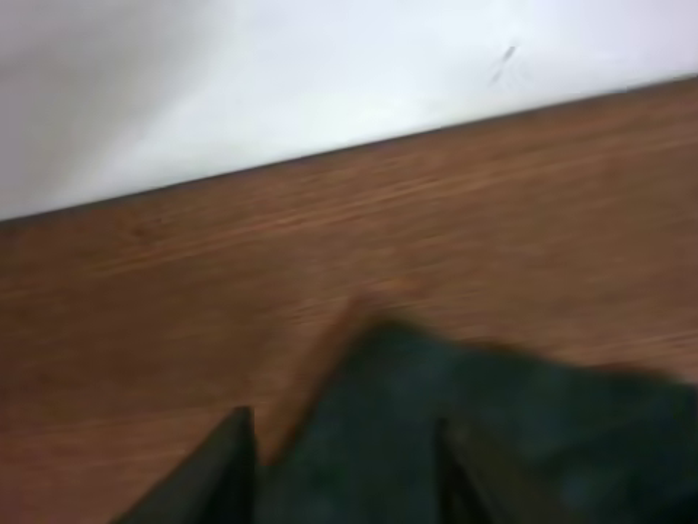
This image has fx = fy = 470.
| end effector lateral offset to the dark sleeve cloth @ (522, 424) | 0.054 metres to the right |
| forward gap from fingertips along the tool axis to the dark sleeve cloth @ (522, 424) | 0.038 metres |
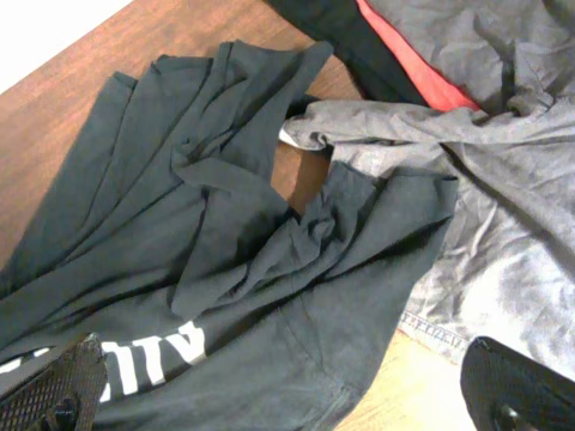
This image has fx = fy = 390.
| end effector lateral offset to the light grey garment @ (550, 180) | 0.216 metres to the right |
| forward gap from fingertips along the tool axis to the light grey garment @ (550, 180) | 0.226 metres |
